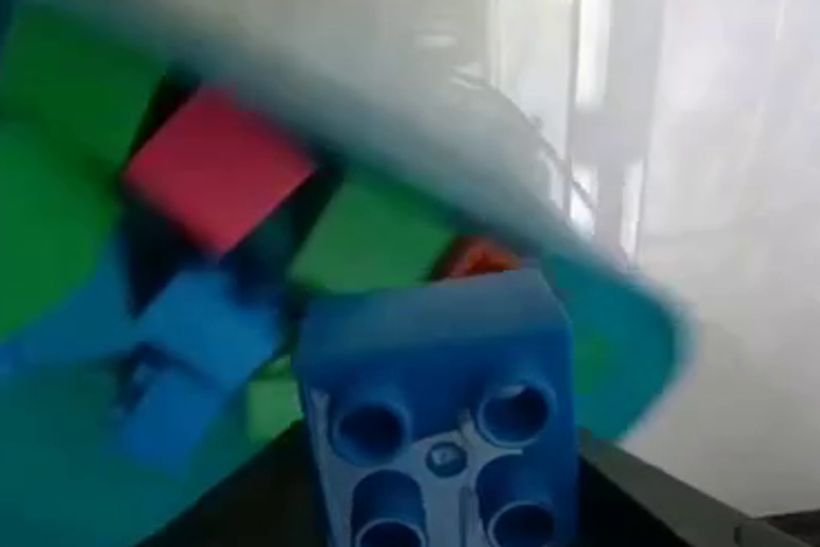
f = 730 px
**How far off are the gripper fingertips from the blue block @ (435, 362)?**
roughly 1.2 in

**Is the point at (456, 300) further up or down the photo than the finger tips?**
up

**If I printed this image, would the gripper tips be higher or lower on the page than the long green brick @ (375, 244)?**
lower

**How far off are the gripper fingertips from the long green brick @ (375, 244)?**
roughly 3.1 in

